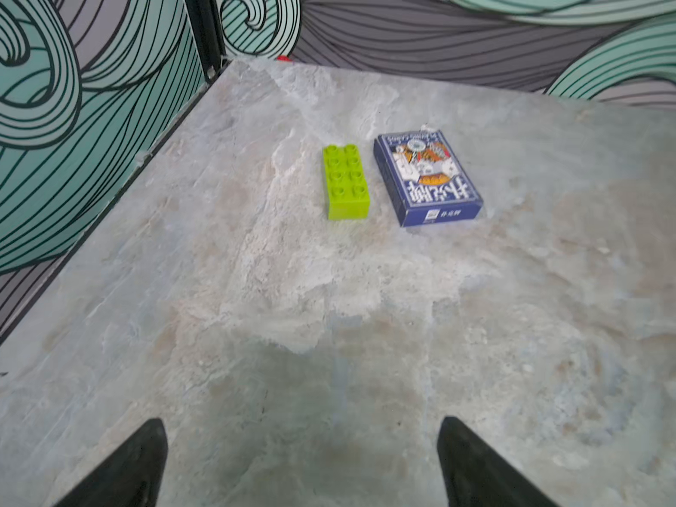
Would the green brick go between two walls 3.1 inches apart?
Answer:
Yes.
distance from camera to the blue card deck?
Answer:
~9.4 inches.
